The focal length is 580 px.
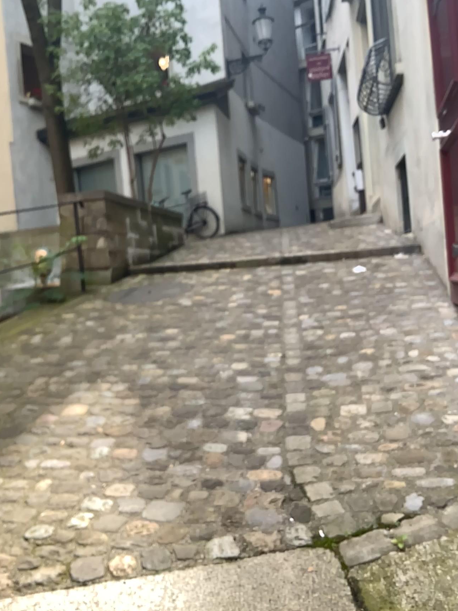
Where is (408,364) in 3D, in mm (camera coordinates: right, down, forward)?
(806, 263, 2596)

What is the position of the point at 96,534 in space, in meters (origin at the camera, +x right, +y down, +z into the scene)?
(-0.37, 0.64, 1.64)

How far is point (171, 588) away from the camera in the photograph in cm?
141

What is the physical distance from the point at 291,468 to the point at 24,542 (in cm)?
84

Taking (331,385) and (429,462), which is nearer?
(429,462)

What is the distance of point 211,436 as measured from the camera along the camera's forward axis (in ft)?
7.24

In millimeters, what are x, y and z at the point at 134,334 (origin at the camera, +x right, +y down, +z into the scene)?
(-581, 179, 3538)

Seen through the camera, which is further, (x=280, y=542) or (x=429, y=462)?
(x=429, y=462)

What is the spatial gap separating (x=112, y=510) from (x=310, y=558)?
624 millimetres

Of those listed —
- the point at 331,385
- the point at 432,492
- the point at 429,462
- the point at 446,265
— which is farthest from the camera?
the point at 446,265

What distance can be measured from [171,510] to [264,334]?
1683 millimetres

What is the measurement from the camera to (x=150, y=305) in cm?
423

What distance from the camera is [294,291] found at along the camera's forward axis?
4.28 meters

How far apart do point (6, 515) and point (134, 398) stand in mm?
888

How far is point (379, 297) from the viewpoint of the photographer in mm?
3814

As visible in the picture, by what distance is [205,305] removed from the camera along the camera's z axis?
410 centimetres

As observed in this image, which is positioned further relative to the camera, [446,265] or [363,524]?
[446,265]

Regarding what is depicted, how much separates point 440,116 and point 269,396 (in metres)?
1.55

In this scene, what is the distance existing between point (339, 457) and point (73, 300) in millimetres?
3333

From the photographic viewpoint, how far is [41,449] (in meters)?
2.22

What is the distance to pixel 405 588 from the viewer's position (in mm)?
1351

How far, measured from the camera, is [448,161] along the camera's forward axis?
9.22 feet

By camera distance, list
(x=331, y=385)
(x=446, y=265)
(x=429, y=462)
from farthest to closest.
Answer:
(x=446, y=265) → (x=331, y=385) → (x=429, y=462)
